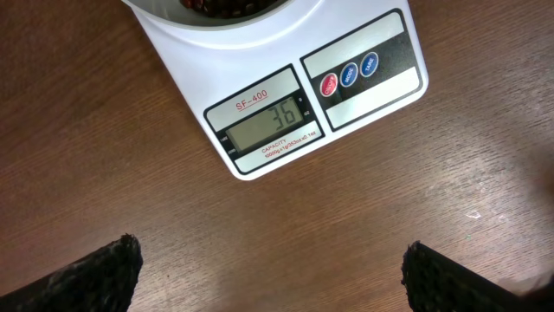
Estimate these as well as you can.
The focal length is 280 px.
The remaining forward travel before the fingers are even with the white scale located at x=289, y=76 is 118 millimetres.
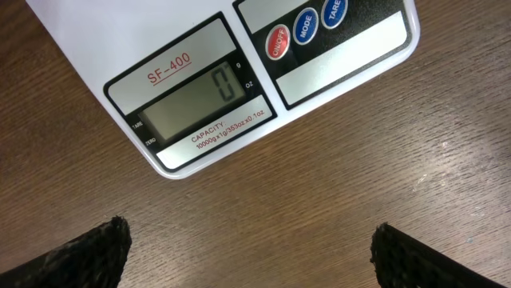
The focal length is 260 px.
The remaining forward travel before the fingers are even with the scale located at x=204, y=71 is 56 millimetres.
